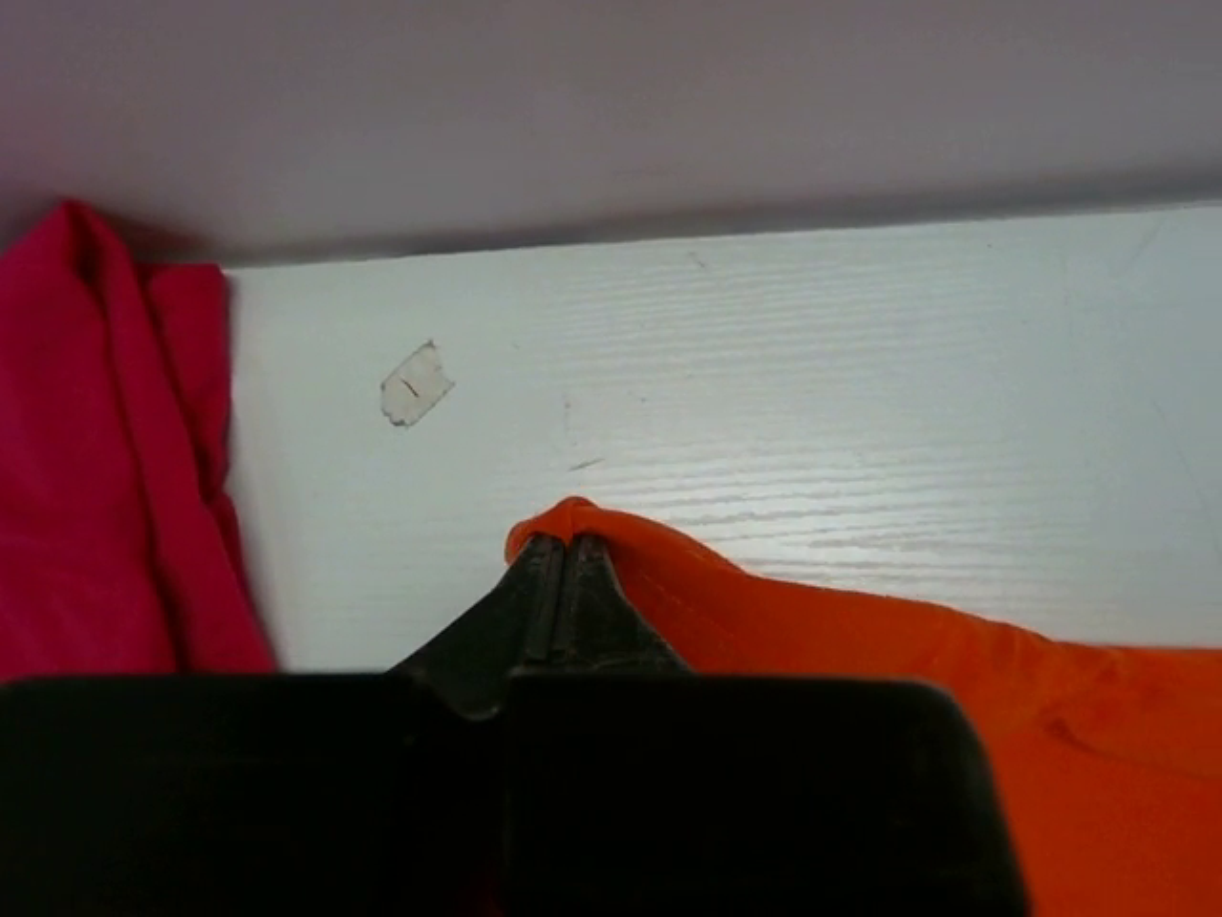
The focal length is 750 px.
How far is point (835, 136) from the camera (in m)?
0.220
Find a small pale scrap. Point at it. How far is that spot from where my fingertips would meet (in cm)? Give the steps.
Where the fingertips would meet: pixel (569, 550), depth ≈ 14.9 cm
Small pale scrap: pixel (415, 383), depth ≈ 27.3 cm
Ahead = object depth - fingertip depth = 27.3 - 14.9 = 12.4 cm
Right of the fingertips ≈ -6.1 cm
Down from the fingertips ≈ -4.7 cm
Distance = √(ahead² + right² + down²) = √(12.4² + (-6.1)² + (-4.7)²) = 14.6 cm
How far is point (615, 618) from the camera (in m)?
0.098
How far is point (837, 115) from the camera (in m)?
0.210
